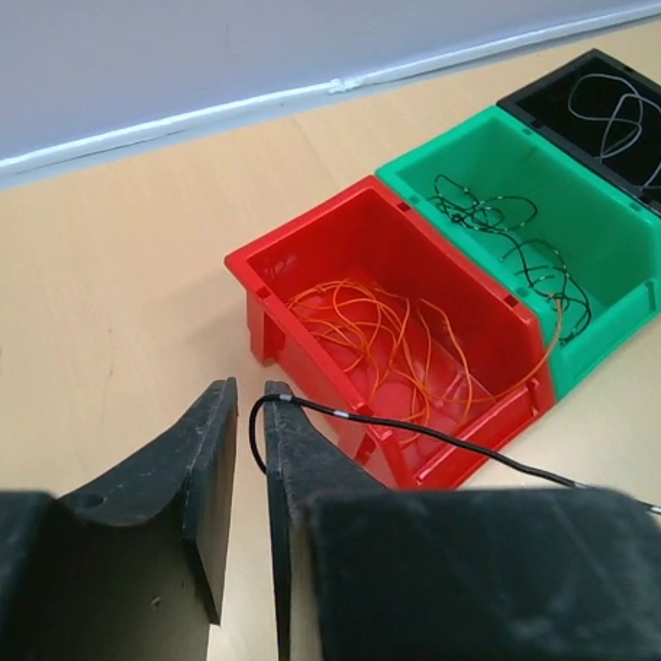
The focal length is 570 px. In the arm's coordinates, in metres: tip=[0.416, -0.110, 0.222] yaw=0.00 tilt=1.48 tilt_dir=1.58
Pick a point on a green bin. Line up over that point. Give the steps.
Green bin: pixel (587, 225)
Spot straight below the gripper: (264, 559)
Gap right in the picture ≈ 0.221 m
Gap up in the picture ≈ 0.203 m
Picture right, in the arm's axes = (cos(yaw), sin(yaw)) = (cos(0.00), sin(0.00)) = (1.000, 0.000)
Picture up, in the arm's axes = (-sin(yaw), cos(yaw)) = (0.000, 1.000)
Move = gap right × picture right + gap up × picture up = 0.221 × (1.000, 0.000) + 0.203 × (0.000, 1.000) = (0.221, 0.203) m
New position = tip + move = (0.416, -0.110) + (0.221, 0.203) = (0.637, 0.093) m
Distance to move = √(0.221² + 0.203²) = 0.300 m
Lined up already (within 0.02 m)? 0.300 ≥ 0.02, so no
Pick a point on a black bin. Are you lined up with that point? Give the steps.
Black bin: pixel (567, 106)
Spot straight below the gripper: (264, 559)
Gap right in the picture ≈ 0.249 m
Gap up in the picture ≈ 0.340 m
Picture right, in the arm's axes = (cos(yaw), sin(yaw)) = (cos(0.00), sin(0.00)) = (1.000, 0.000)
Picture up, in the arm's axes = (-sin(yaw), cos(yaw)) = (0.000, 1.000)
Move = gap right × picture right + gap up × picture up = 0.249 × (1.000, 0.000) + 0.340 × (0.000, 1.000) = (0.249, 0.340) m
New position = tip + move = (0.416, -0.110) + (0.249, 0.340) = (0.665, 0.230) m
Distance to move = √(0.249² + 0.340²) = 0.421 m
Lined up (within 0.02 m)? 0.421 ≥ 0.02, so no
